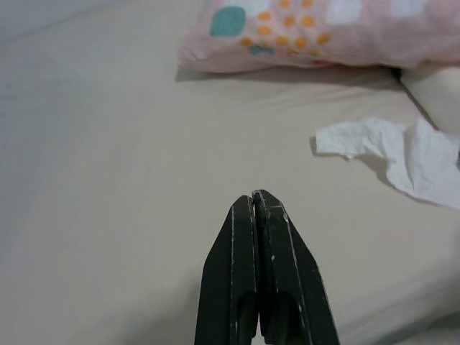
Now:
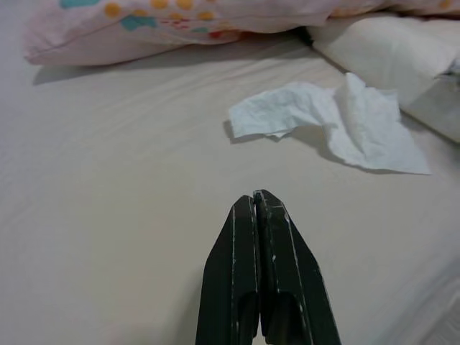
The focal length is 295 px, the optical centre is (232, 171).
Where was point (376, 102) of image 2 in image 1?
[438, 145]
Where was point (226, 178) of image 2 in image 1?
[304, 181]
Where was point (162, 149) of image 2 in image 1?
[261, 150]
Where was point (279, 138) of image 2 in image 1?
[349, 159]
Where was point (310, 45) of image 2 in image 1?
[397, 78]
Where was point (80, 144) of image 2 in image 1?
[205, 134]
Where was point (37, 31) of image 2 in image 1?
[189, 48]
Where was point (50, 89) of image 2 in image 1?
[186, 86]
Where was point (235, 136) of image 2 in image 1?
[317, 151]
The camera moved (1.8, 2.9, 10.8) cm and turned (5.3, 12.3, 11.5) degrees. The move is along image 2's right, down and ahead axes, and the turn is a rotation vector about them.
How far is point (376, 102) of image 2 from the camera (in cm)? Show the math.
In image 1: (438, 145)
Lens distortion: small
Without the rotation = (438, 145) rotated by (-5.3, -12.3, -11.5) degrees = (349, 144)
Disparity in y = 144 - 102 = 42 px
Pixels from centre = 144 - 171 = -27 px
Depth = (focal length * move down - pixels from centre * move ahead) / disparity = (295 * 2.9 - (-27) * 10.8) / 42 = (855.5 - (-291.6)) / 42 = 1147.1 / 42 = 27.3 cm
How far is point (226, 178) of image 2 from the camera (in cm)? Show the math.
In image 1: (304, 181)
Lens distortion: small
Without the rotation = (304, 181) rotated by (-5.3, -12.3, -11.5) degrees = (243, 200)
Disparity in y = 200 - 178 = 22 px
Pixels from centre = 200 - 171 = 29 px
Depth = (focal length * move down - pixels from centre * move ahead) / disparity = (295 * 2.9 - 29 * 10.8) / 22 = (855.5 - 313.2) / 22 = 542.3 / 22 = 24.6 cm
